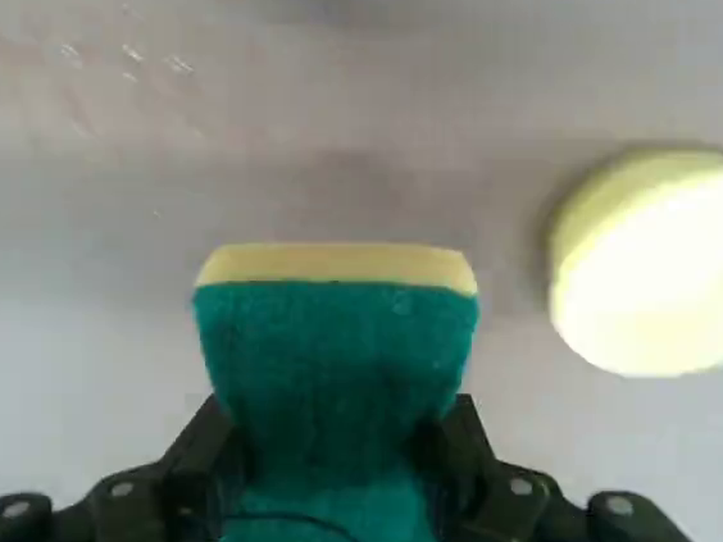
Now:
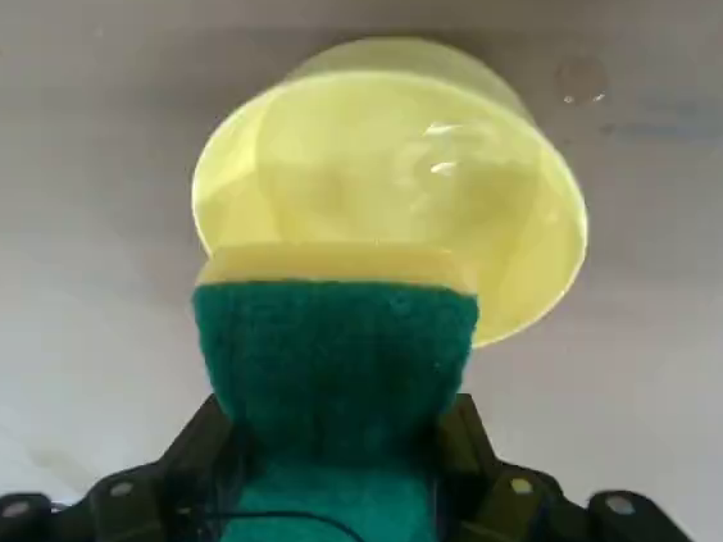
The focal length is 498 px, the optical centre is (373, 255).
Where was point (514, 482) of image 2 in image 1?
on the gripper
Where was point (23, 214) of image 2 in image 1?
hidden
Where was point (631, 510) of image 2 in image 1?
on the gripper
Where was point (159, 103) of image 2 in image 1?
[485, 179]
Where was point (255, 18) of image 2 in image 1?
[592, 127]
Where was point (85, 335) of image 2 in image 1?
hidden
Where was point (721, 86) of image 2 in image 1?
out of view
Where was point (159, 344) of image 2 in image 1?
hidden
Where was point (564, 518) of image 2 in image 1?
on the gripper
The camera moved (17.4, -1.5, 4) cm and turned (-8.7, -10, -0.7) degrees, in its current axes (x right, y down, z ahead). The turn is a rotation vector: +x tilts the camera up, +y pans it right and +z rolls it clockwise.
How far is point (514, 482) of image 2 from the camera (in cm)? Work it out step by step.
In image 1: it moves with the camera, so can't triangulate
Depth: about 9.9 cm
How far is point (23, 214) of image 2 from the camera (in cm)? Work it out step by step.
In image 1: hidden, so can't triangulate
Depth: about 23.8 cm
